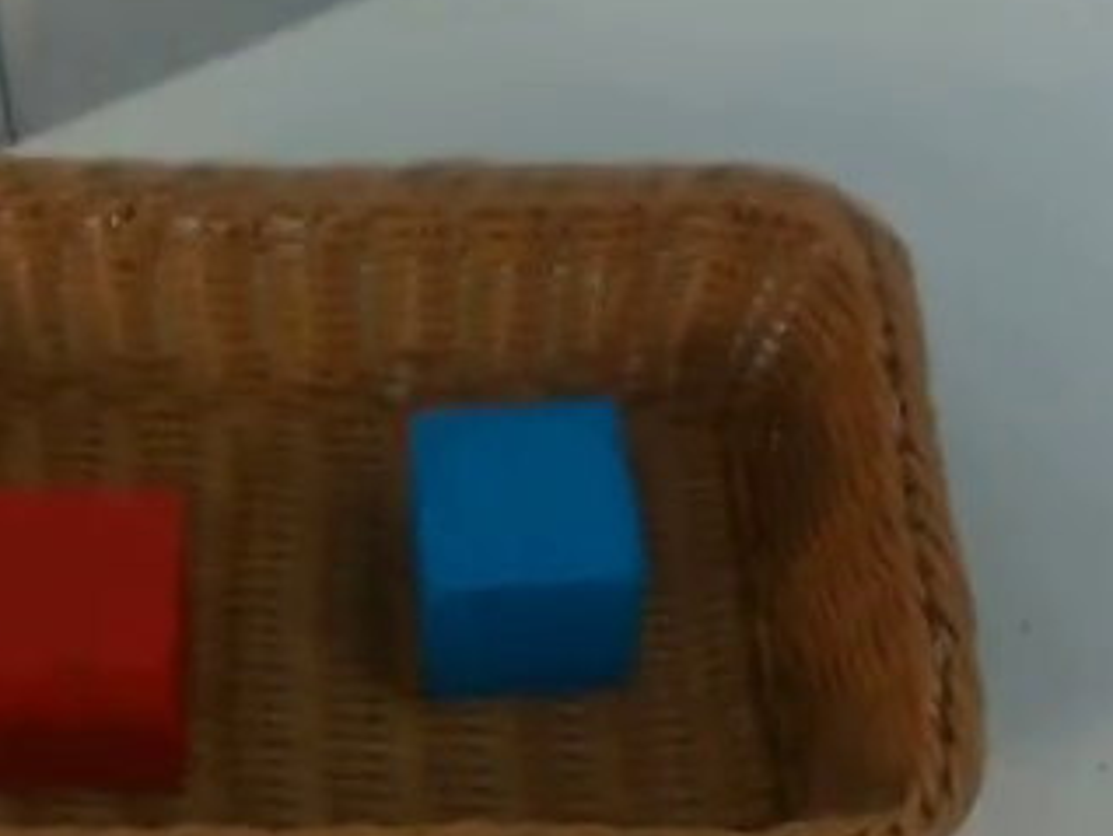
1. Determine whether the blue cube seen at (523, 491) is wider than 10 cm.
No.
